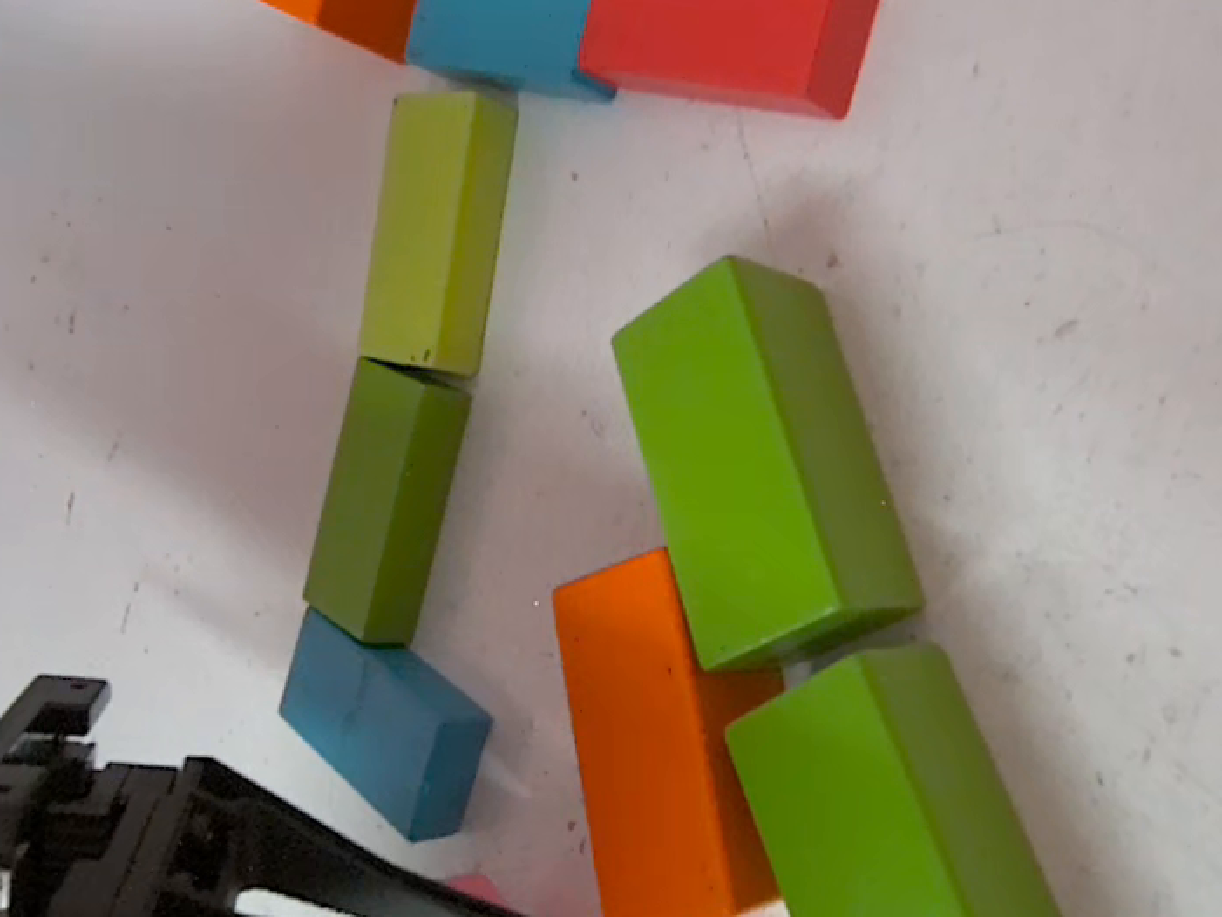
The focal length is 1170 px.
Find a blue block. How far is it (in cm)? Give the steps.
Pixel: (379, 712)
Edge pixels: (339, 772), (426, 665)
Span in pixels = √((426 − 339)² + (772 − 665)²) = 138 px
Real span ≈ 3.3 cm
Depth = focal length × real span / span in pixels = 1170 × 3.3 / 138 = 28.0 cm
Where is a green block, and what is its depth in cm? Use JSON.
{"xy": [914, 886], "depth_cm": 17.2}
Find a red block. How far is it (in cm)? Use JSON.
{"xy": [727, 14], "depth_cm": 22.1}
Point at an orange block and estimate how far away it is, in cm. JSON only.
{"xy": [682, 865], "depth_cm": 20.0}
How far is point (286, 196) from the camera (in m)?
0.342
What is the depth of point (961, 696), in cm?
19.4
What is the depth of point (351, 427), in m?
0.290
